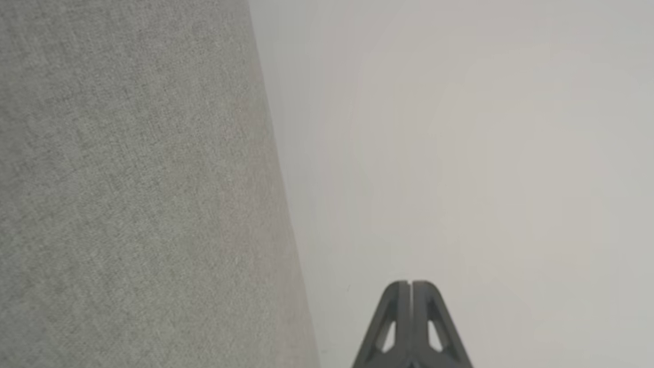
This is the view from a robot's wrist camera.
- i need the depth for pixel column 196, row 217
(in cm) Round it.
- 27 cm
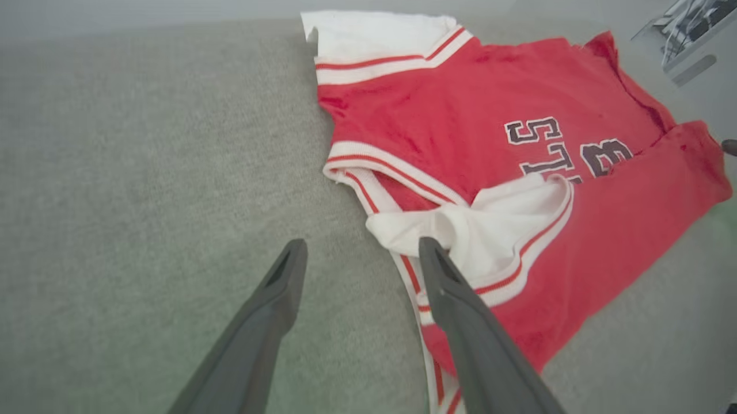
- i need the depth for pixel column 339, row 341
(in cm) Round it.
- 15 cm
